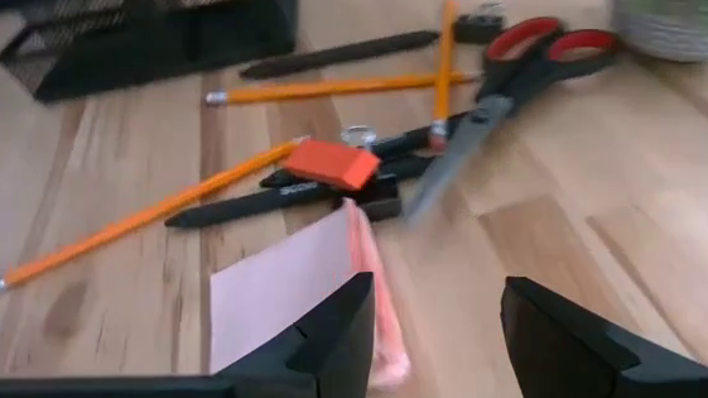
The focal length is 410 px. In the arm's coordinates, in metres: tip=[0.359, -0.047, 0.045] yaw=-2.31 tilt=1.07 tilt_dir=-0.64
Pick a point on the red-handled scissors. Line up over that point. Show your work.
Red-handled scissors: pixel (538, 56)
Going straight down, the gripper lands at: (458, 364)
Gap right in the image ≈ 0.061 m
Gap up in the image ≈ 0.165 m
Image right, in the arm's axes = (cos(yaw), sin(yaw)) = (cos(-2.31), sin(-2.31)) = (-0.674, -0.739)
Image up, in the arm's axes = (-sin(yaw), cos(yaw)) = (0.739, -0.674)
Move = gap right × image right + gap up × image up = 0.061 × (-0.674, -0.739) + 0.165 × (0.739, -0.674) = (0.081, -0.156) m
New position = tip + move = (0.359, -0.047) + (0.081, -0.156) = (0.440, -0.203) m
Distance to move = √(0.081² + (-0.156)²) = 0.176 m
Lined up to begin with (within 0.02 m)? 0.176 ≥ 0.02, so no
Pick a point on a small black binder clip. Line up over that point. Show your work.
Small black binder clip: pixel (478, 25)
Going straight down, the gripper lands at: (458, 364)
Gap right in the image ≈ 0.033 m
Gap up in the image ≈ 0.217 m
Image right, in the arm's axes = (cos(yaw), sin(yaw)) = (cos(-2.31), sin(-2.31)) = (-0.674, -0.739)
Image up, in the arm's axes = (-sin(yaw), cos(yaw)) = (0.739, -0.674)
Move = gap right × image right + gap up × image up = 0.033 × (-0.674, -0.739) + 0.217 × (0.739, -0.674) = (0.138, -0.171) m
New position = tip + move = (0.359, -0.047) + (0.138, -0.171) = (0.497, -0.218) m
Distance to move = √(0.138² + (-0.171)²) = 0.220 m
Lined up to begin with (within 0.02 m)? 0.220 ≥ 0.02, so no
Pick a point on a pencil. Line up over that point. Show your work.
Pencil: pixel (22, 273)
Going straight down, the gripper lands at: (458, 364)
Gap right in the image ≈ -0.217 m
Gap up in the image ≈ 0.054 m
Image right, in the arm's axes = (cos(yaw), sin(yaw)) = (cos(-2.31), sin(-2.31)) = (-0.674, -0.739)
Image up, in the arm's axes = (-sin(yaw), cos(yaw)) = (0.739, -0.674)
Move = gap right × image right + gap up × image up = -0.217 × (-0.674, -0.739) + 0.054 × (0.739, -0.674) = (0.186, 0.124) m
New position = tip + move = (0.359, -0.047) + (0.186, 0.124) = (0.545, 0.077) m
Distance to move = √(0.186² + 0.124²) = 0.224 m
Lined up to begin with (within 0.02 m)? 0.224 ≥ 0.02, so no
